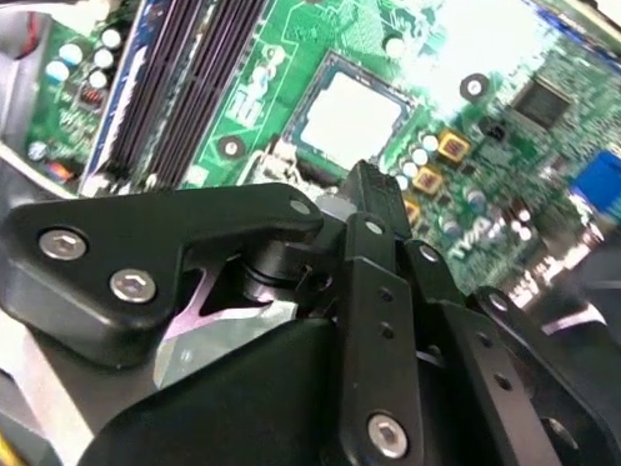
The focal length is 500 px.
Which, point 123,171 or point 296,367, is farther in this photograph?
point 123,171

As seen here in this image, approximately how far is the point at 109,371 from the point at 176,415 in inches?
0.61

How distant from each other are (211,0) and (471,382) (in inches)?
6.40

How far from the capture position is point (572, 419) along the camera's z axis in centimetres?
10.0

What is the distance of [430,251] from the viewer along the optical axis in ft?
0.423

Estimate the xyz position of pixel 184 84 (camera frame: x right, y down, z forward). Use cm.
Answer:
(-5.0, -5.9, 19.9)

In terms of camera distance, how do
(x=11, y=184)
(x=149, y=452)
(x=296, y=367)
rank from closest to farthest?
(x=149, y=452) < (x=296, y=367) < (x=11, y=184)

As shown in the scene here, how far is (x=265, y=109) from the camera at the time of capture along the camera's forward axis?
209mm

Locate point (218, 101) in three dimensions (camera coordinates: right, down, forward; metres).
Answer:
(-0.037, -0.053, 0.202)

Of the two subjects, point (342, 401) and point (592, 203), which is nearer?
point (342, 401)

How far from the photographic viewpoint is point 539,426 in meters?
0.078

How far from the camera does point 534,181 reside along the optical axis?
0.223 metres

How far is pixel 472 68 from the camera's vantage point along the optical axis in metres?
0.195

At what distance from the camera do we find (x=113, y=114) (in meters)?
0.184

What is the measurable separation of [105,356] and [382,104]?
0.158m

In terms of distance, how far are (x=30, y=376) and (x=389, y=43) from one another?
0.167 m

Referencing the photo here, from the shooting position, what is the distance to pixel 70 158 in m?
0.224

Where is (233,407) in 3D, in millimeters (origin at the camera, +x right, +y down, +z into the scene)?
(-10, 23, 65)

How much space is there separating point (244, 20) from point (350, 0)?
0.041 metres

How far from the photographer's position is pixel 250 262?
4.37 inches

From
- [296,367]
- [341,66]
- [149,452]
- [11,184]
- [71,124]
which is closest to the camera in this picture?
[149,452]

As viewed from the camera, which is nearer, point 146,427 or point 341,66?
point 146,427
